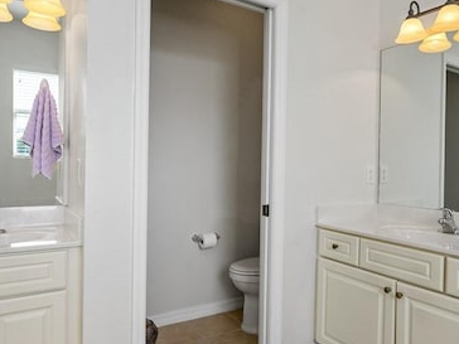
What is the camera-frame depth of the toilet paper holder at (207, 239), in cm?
291.4
